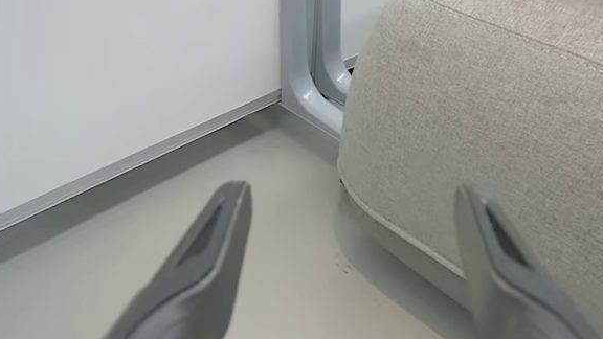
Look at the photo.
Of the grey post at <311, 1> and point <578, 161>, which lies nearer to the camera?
point <578, 161>

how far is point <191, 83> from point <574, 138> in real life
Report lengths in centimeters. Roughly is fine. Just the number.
43

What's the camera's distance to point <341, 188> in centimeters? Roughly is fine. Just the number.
68

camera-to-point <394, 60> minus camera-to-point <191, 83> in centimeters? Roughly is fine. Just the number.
-20

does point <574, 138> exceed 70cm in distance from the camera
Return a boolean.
false

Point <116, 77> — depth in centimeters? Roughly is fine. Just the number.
55

